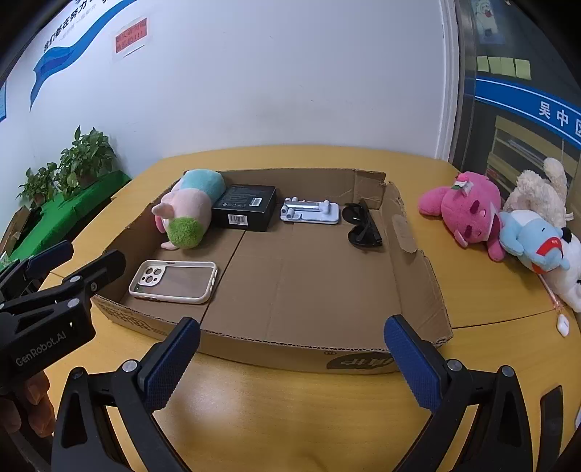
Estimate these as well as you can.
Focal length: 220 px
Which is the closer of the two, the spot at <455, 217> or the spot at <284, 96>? The spot at <455, 217>
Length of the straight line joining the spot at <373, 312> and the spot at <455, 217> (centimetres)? 27.0 cm
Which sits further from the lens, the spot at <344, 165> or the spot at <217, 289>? The spot at <344, 165>
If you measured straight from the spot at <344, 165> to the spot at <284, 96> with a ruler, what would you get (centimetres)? 39.7 cm
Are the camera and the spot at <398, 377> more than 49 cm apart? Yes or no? No
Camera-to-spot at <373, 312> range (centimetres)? 27.1 cm
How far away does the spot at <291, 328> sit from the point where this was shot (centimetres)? 26.4 cm
